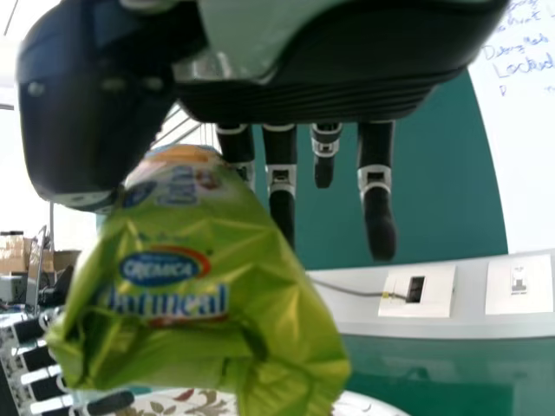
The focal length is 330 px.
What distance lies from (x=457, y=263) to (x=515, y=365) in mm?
207

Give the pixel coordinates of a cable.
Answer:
(338, 289)

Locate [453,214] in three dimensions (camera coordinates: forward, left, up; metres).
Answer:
(0.495, -0.255, -0.010)

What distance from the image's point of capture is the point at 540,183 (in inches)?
15.82

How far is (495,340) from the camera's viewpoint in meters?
0.352

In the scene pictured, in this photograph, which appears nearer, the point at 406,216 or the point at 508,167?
the point at 508,167

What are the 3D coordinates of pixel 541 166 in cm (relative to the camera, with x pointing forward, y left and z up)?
(40.1, -36.3, 6.1)

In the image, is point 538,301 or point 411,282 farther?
point 411,282

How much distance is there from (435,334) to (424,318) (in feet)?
0.090

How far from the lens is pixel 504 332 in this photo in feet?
1.134

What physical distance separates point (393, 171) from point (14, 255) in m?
2.017

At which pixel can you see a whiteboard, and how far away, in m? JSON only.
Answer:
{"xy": [529, 173], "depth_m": 0.415}

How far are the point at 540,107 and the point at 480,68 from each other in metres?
0.121

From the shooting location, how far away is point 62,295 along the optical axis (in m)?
1.074

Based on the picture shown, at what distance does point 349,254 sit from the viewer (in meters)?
0.618

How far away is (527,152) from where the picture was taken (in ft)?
1.369

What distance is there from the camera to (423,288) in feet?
1.507

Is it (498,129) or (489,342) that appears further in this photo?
(498,129)

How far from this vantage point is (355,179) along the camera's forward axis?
2.033 ft
